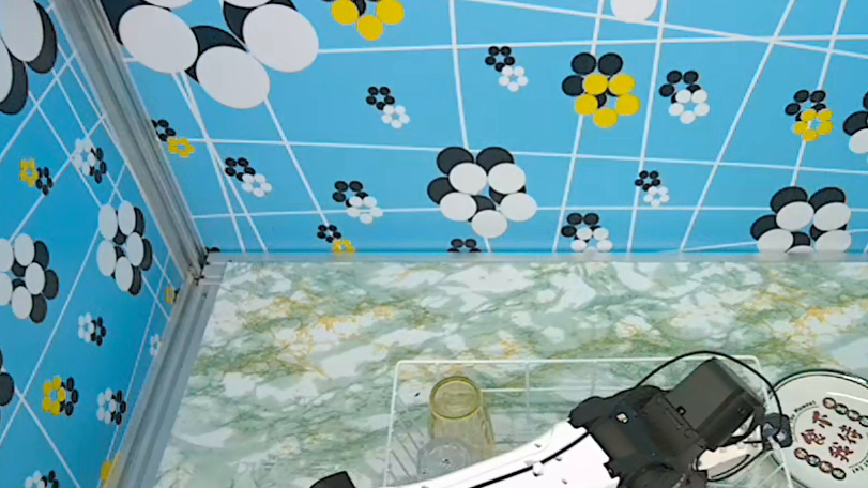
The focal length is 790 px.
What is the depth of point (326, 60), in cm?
101.0
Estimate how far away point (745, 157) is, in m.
1.14
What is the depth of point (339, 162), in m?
1.13
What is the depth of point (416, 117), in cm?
108.4
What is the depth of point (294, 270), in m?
1.22
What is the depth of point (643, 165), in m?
1.15
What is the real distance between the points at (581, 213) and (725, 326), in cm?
27.8
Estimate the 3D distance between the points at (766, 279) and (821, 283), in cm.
8.1
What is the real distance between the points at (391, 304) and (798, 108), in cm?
63.8
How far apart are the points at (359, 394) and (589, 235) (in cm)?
43.7
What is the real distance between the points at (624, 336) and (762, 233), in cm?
30.2
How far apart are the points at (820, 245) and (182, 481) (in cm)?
99.1
